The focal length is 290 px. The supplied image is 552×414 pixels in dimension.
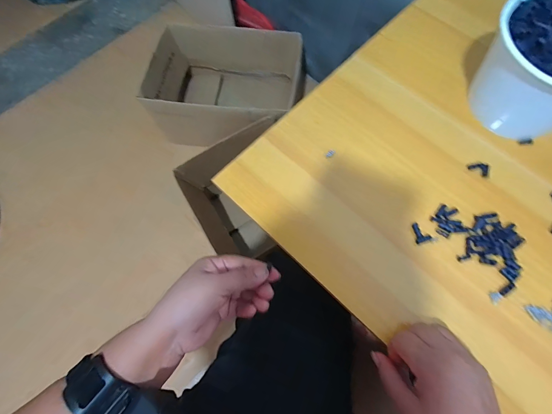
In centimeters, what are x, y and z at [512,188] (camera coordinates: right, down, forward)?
(30.5, -2.4, 36.1)

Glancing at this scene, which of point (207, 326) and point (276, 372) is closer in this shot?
point (207, 326)

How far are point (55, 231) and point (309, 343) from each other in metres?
1.046

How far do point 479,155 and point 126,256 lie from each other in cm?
125.6

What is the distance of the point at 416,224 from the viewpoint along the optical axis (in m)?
0.353

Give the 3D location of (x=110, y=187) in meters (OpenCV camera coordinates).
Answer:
(-0.704, -0.083, 1.277)

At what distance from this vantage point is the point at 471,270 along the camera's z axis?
0.332 m

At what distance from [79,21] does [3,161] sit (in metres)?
0.594

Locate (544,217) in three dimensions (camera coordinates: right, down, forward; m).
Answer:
(0.333, 0.013, 0.346)

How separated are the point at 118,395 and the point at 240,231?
617 mm

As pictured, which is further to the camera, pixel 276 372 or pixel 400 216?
pixel 276 372

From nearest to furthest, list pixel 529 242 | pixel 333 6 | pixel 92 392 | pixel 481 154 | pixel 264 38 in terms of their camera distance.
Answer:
pixel 92 392, pixel 529 242, pixel 481 154, pixel 333 6, pixel 264 38

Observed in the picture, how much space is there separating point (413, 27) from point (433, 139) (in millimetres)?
216

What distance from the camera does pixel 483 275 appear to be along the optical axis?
330 millimetres

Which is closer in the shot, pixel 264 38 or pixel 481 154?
pixel 481 154

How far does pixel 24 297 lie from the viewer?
97.8 cm

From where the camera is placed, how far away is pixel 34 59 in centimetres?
110.6

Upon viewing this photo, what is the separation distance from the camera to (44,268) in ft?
3.324

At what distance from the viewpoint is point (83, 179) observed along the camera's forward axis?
1.197 m

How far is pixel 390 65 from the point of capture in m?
0.460

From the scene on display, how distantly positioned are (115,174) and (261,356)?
116.0cm

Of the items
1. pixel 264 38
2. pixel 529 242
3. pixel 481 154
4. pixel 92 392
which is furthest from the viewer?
pixel 264 38

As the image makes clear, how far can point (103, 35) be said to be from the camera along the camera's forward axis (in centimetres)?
119.7
